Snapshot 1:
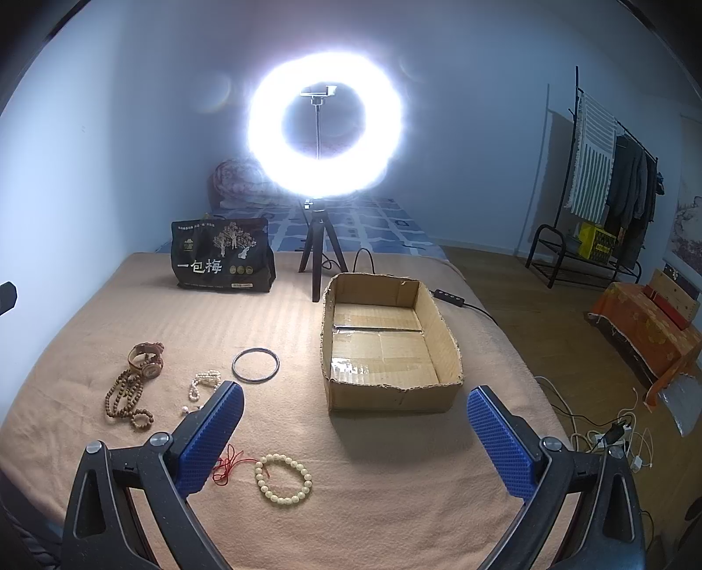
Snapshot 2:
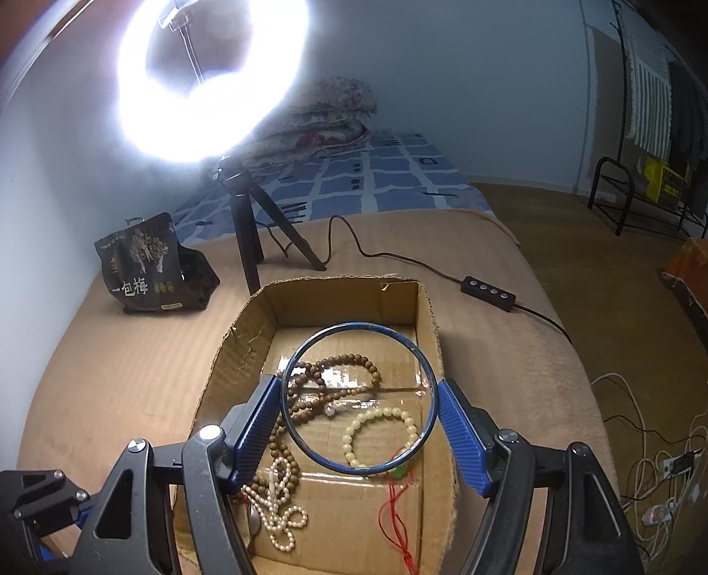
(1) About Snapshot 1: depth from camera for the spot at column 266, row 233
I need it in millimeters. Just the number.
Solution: 498
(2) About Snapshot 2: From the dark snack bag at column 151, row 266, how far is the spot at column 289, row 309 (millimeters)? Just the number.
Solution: 249
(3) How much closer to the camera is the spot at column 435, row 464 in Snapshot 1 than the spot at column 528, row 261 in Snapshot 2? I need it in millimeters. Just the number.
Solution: 621
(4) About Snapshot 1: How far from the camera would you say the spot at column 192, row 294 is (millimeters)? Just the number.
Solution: 503
